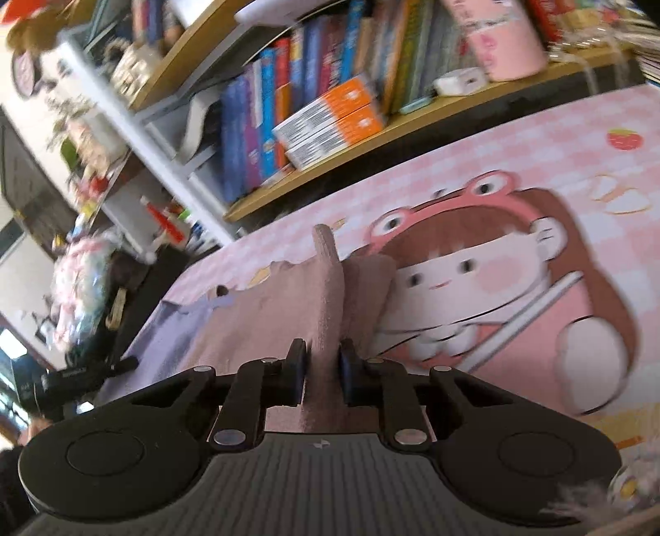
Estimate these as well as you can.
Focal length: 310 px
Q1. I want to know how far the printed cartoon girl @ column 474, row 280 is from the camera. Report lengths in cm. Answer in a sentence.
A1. Along the camera's viewing axis, the printed cartoon girl @ column 474, row 280 is 16 cm out.

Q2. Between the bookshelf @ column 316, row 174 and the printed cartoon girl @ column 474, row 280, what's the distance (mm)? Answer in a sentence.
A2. Going straight from the bookshelf @ column 316, row 174 to the printed cartoon girl @ column 474, row 280 covers 321 mm.

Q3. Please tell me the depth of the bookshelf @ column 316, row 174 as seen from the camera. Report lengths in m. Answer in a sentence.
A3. The estimated depth of the bookshelf @ column 316, row 174 from the camera is 0.43 m.

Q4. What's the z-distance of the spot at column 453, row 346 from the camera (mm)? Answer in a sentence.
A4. In camera coordinates, the spot at column 453, row 346 has a depth of 142 mm.

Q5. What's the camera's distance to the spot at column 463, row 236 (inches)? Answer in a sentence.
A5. Measured from the camera, the spot at column 463, row 236 is 8 in away.

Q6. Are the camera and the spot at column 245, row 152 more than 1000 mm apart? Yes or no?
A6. No

